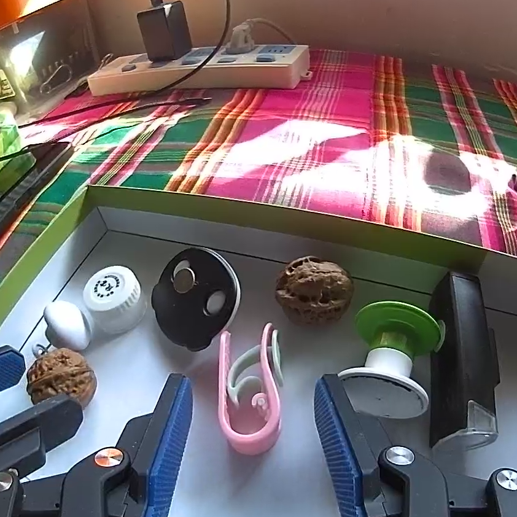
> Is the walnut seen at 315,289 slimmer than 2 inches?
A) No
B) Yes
B
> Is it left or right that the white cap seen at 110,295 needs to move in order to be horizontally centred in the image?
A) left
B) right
B
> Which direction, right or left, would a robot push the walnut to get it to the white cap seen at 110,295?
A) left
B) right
A
